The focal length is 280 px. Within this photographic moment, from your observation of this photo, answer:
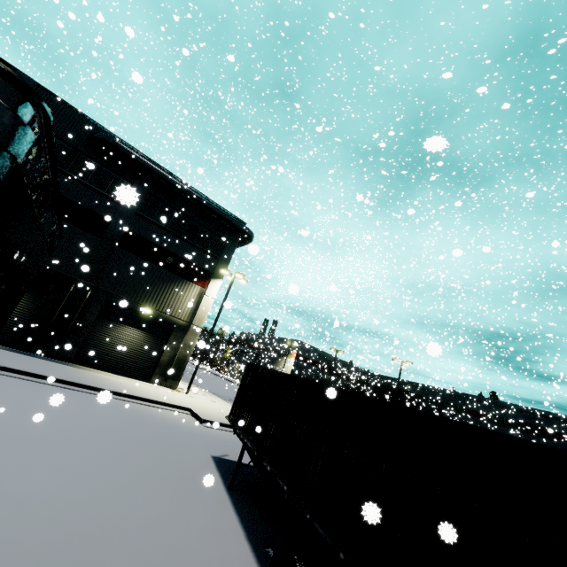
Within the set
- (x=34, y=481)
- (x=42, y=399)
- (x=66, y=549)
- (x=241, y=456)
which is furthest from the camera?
(x=42, y=399)

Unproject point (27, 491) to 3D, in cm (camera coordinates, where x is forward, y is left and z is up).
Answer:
(539, 486, -395)

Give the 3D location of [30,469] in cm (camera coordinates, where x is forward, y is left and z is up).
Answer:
(609, 543, -398)

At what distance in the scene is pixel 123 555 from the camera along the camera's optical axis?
4.66m

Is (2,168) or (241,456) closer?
(2,168)

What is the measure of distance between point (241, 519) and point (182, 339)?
16.4 metres

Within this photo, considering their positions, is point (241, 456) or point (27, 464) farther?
point (241, 456)

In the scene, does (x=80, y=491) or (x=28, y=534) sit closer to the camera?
(x=28, y=534)

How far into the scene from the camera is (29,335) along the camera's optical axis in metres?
16.6

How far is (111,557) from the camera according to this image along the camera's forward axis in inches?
178

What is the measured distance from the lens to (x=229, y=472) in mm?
9680

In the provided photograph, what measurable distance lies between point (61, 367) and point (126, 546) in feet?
47.2

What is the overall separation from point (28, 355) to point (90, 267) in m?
5.98

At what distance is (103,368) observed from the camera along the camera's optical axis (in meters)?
19.0

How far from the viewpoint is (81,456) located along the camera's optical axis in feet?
24.2

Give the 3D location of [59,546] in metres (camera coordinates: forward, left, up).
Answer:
(4.41, 3.48, -4.08)

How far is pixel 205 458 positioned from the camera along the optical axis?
33.6 ft

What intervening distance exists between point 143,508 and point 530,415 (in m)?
55.1

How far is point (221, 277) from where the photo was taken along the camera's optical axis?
23.9 metres

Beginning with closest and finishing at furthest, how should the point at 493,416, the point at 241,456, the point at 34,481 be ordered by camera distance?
the point at 34,481 < the point at 241,456 < the point at 493,416

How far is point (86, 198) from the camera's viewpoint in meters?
18.8

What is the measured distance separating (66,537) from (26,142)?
6435mm

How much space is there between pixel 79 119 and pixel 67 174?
13.0ft
